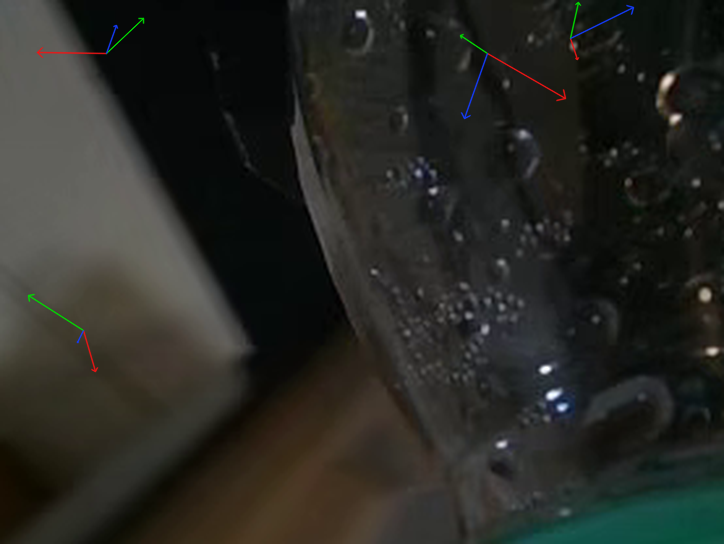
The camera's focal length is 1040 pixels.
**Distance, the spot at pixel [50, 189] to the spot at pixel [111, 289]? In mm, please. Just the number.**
94

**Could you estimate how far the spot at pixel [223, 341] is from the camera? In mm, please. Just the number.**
849

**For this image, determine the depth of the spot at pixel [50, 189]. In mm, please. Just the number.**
861

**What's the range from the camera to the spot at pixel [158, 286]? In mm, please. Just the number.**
854

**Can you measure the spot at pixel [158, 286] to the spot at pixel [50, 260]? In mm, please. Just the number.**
97

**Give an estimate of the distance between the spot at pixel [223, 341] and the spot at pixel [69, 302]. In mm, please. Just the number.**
139

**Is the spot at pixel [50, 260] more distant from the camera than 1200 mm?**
No

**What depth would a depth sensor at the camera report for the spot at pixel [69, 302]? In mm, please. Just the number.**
879

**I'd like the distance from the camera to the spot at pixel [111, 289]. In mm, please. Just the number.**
865

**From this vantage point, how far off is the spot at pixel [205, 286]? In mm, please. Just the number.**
843

